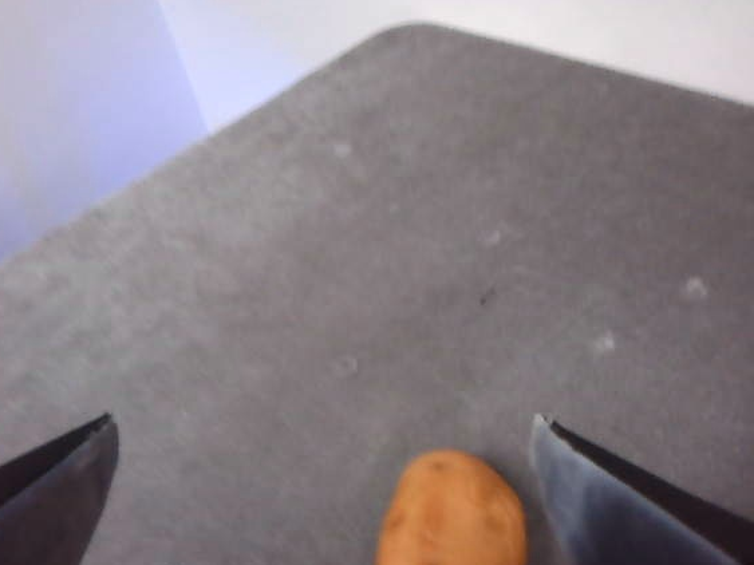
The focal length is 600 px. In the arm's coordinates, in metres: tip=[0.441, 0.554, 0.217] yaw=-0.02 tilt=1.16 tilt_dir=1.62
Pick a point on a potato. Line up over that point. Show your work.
Potato: pixel (453, 544)
Where the gripper would land: below the image
Gap right in the image: about 0.028 m
Gap up in the image: about 0.032 m
Image right, in the arm's axes = (cos(yaw), sin(yaw)) = (cos(-0.02), sin(-0.02)) = (1.000, -0.020)
Image up, in the arm's axes = (-sin(yaw), cos(yaw)) = (0.020, 1.000)
Move = gap right * image right + gap up * image up = 0.028 * (1.000, -0.020) + 0.032 * (0.020, 1.000) = (0.029, 0.031) m
Target = tip + move = (0.441, 0.554) + (0.029, 0.031) = (0.470, 0.585) m
Length of the move = sqrt(0.029^2 + 0.031^2) = 0.042 m
Already lined up (within 0.02 m)? 0.042 >= 0.02, so no
